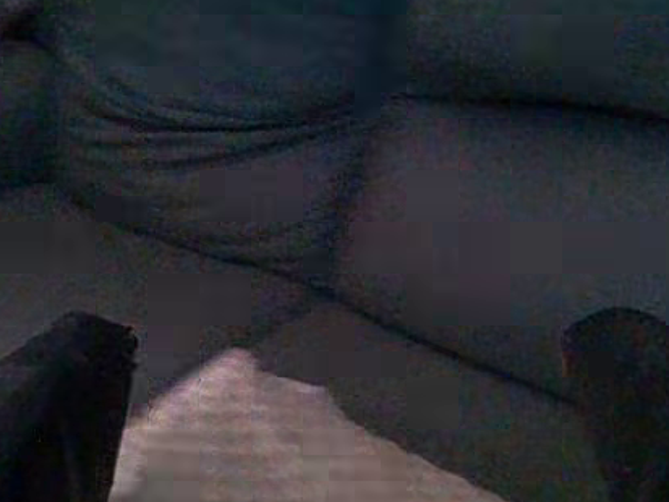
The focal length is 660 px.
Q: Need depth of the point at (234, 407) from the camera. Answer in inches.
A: 20.2
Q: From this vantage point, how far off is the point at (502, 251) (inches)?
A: 24.2
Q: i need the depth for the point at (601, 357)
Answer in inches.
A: 3.7
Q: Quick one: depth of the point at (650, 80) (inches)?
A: 21.4
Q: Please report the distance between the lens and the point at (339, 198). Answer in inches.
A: 28.9
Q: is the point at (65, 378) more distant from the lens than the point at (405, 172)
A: nope
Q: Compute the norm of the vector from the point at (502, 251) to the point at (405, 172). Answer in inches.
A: 5.2
